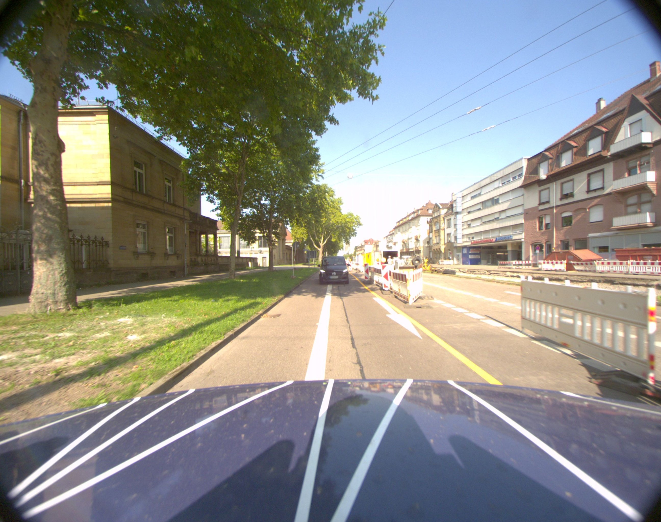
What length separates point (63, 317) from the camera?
5338mm

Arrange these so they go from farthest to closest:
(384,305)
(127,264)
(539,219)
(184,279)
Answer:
(539,219), (184,279), (127,264), (384,305)

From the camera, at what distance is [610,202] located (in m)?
23.5

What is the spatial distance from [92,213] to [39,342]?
39.2ft

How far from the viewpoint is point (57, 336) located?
4515 mm

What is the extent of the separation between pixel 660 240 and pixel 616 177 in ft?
23.7

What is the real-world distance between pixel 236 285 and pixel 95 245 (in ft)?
23.9

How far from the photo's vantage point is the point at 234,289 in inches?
456

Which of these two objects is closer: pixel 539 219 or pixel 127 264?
pixel 127 264

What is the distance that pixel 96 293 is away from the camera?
1052cm

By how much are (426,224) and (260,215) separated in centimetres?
6049

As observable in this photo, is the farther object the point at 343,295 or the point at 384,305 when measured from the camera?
the point at 343,295

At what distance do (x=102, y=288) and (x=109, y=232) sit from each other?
306 centimetres

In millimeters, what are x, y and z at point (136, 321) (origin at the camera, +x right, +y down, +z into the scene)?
(-4826, 1426, 5719)

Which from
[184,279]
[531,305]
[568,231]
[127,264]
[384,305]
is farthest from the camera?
[568,231]

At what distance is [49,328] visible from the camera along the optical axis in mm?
4885

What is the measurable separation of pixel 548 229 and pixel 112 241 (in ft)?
145

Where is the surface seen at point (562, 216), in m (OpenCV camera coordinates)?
(28.50, -5.80, 28.66)

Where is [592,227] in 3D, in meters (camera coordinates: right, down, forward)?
(28.26, -3.92, 25.15)

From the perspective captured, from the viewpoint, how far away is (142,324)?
18.4 ft

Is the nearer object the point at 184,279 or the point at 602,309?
the point at 602,309

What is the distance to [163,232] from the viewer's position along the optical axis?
1660cm

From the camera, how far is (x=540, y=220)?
31.8 meters
